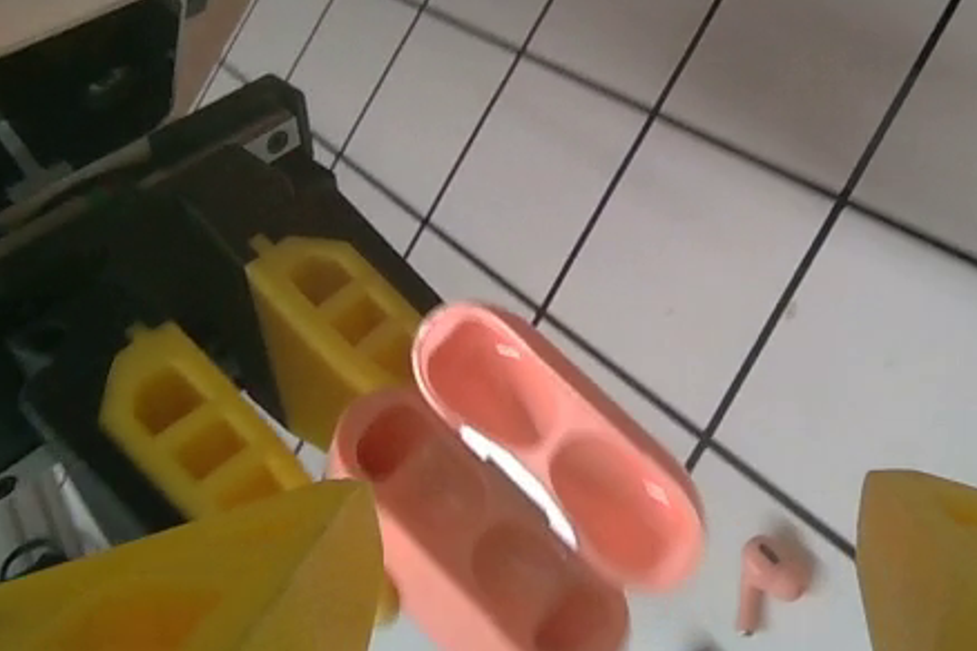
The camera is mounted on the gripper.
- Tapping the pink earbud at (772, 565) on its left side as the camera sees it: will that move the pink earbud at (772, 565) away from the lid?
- Yes.
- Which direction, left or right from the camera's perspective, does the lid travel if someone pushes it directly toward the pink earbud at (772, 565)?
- Right.
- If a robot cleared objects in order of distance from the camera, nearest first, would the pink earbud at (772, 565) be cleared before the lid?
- No.
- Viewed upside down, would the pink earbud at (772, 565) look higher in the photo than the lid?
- Yes.
